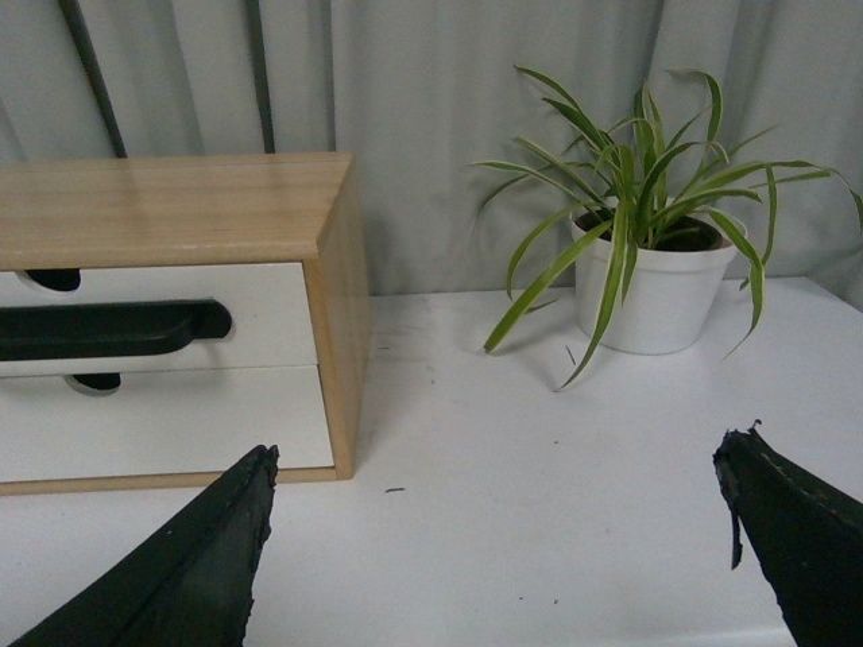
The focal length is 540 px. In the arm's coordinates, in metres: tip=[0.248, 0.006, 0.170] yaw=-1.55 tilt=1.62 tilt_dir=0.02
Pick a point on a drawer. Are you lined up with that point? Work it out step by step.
Drawer: at (175, 421)
Spot straight below the gripper: below the picture
Error right in the picture ≈ -0.202 m
Error up in the picture ≈ 0.240 m
Picture right, in the arm's axes = (cos(yaw), sin(yaw)) = (cos(-1.55), sin(-1.55)) = (0.021, -1.000)
Picture up, in the arm's axes = (-sin(yaw), cos(yaw)) = (1.000, 0.021)
Move = error right × picture right + error up × picture up = -0.202 × (0.021, -1.000) + 0.240 × (1.000, 0.021) = (0.236, 0.207) m
Target = tip + move = (0.248, 0.006) + (0.236, 0.207) = (0.484, 0.213) m
Distance to move = √(0.236² + 0.207²) = 0.314 m
Lined up (within 0.02 m)? 0.314 ≥ 0.02, so no
